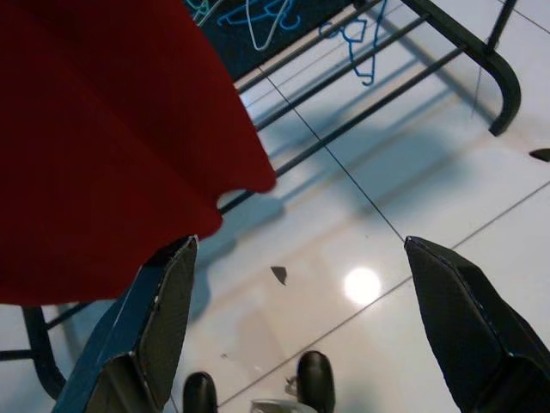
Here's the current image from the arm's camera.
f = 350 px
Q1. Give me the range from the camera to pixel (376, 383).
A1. 0.601m

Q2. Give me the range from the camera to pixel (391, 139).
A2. 0.767m

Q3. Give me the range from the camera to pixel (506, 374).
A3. 0.068m

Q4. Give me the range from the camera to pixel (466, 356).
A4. 0.079m

